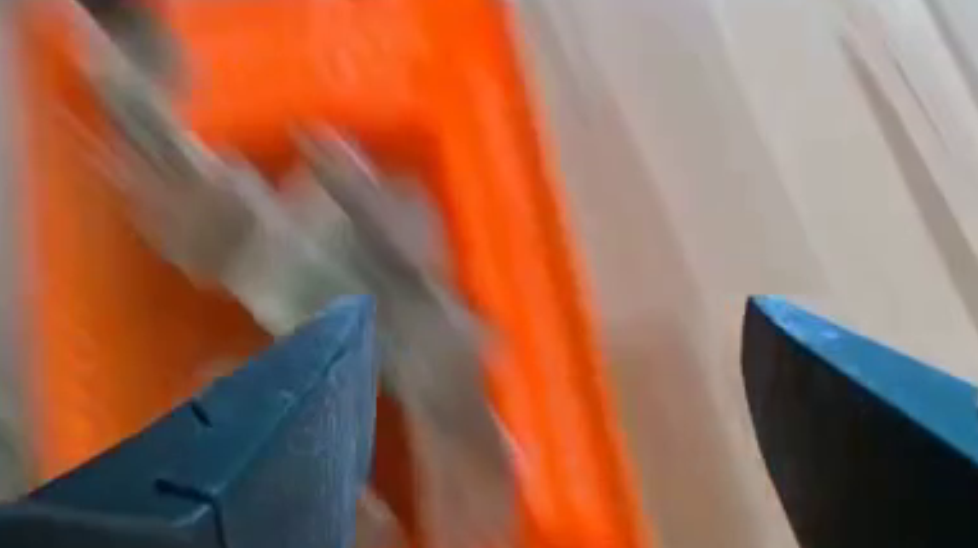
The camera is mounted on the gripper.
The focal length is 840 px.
Along the tool axis, the basket at 518,208 sits beyond the tool tip by 9.7 centimetres.
